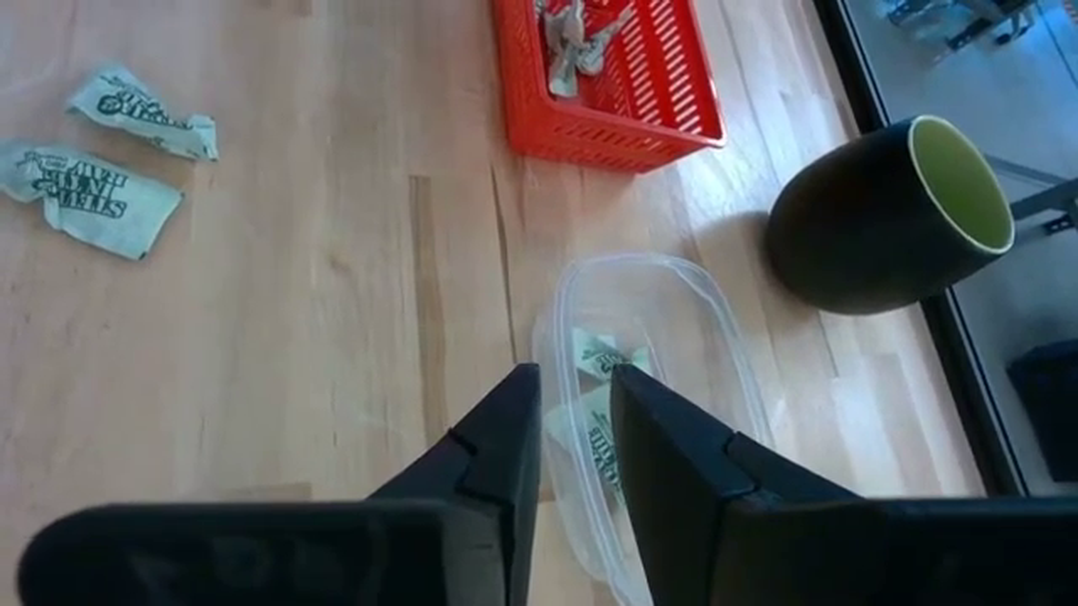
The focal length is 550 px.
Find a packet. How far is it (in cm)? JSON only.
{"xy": [110, 207], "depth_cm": 19.4}
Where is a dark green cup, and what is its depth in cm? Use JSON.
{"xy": [893, 221], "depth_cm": 28.1}
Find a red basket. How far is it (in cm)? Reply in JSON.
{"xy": [597, 132], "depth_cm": 27.0}
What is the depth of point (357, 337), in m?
0.225
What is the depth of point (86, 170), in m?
0.194
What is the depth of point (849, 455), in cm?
33.5
